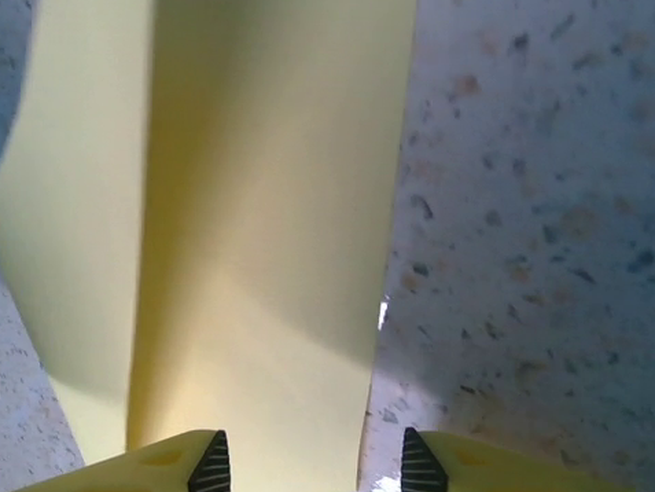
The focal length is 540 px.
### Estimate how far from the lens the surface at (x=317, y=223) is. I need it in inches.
4.0

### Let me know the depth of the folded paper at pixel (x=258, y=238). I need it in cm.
11.1

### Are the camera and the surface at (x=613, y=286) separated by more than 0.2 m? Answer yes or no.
No

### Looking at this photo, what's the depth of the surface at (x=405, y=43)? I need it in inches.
3.2

